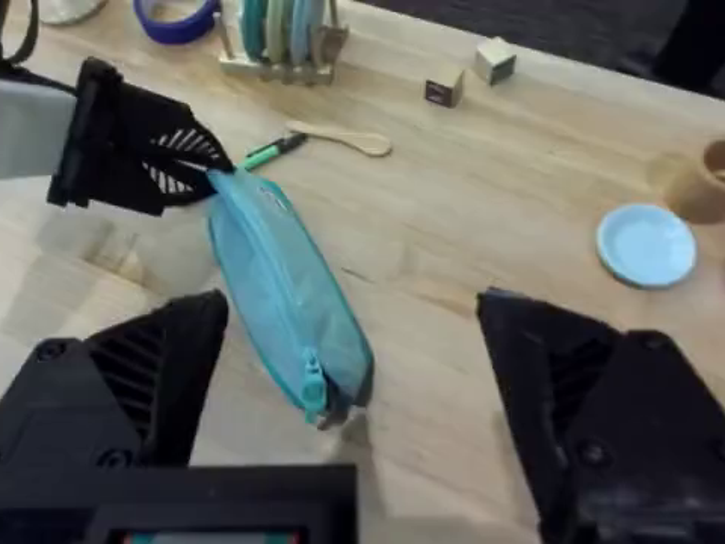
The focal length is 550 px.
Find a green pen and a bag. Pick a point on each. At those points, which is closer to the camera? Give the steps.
Green pen: pixel (266, 153), depth ≈ 55.5 cm
Bag: pixel (299, 319), depth ≈ 40.1 cm
Compare the depths: 40.1 < 55.5
Answer: bag
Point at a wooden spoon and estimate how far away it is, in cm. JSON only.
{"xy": [373, 144], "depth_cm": 55.5}
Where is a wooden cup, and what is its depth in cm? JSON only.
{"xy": [706, 197], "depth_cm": 46.4}
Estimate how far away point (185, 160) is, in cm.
43.1
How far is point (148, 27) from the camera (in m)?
0.629
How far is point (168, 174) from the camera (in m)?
0.432
